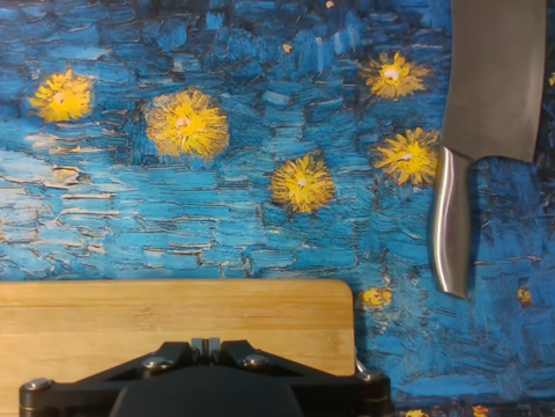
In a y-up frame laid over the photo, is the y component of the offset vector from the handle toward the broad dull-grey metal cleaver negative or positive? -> Positive
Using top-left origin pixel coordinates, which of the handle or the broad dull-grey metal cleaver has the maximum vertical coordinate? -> The handle
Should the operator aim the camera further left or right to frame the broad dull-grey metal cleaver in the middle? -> Right
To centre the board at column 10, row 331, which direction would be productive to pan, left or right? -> Left
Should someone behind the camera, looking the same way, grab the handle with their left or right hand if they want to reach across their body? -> Left
